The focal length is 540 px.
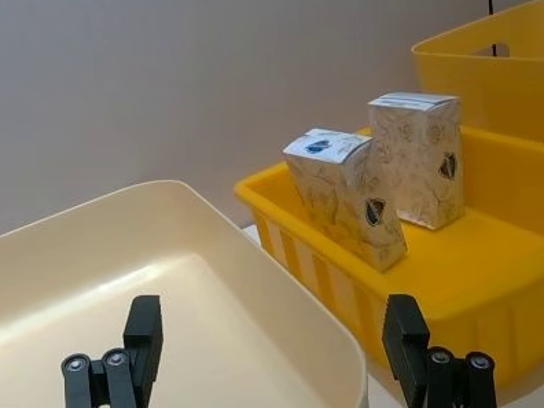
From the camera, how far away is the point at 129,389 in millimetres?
148

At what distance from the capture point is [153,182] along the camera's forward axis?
0.465 m

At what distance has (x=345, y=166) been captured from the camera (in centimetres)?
34.6

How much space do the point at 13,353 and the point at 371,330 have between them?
289 mm

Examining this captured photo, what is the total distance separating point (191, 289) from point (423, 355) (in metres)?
0.303

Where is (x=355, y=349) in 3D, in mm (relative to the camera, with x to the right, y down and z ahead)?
(34, 60, 222)

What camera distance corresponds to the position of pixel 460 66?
0.452m

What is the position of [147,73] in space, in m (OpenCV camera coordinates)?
(-0.104, -0.109, 0.451)

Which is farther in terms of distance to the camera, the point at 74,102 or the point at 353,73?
the point at 353,73

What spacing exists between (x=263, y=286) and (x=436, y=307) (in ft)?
0.386

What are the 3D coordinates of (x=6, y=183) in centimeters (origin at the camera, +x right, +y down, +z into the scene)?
(-21.6, -1.7, 43.1)

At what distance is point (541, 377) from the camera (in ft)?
0.930

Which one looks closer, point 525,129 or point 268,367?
point 268,367

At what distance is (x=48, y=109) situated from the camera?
42.8 cm

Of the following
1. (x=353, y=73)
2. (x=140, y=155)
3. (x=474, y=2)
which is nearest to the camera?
(x=140, y=155)

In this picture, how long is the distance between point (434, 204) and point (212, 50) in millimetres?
227

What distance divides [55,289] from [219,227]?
0.176m

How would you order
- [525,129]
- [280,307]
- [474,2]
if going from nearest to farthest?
[280,307], [525,129], [474,2]

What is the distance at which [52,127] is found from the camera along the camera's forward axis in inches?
17.05

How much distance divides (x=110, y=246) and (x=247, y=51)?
0.211 metres

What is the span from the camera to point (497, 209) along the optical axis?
417mm

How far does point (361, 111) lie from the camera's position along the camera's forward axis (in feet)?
1.810

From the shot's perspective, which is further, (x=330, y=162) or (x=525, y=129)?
(x=525, y=129)
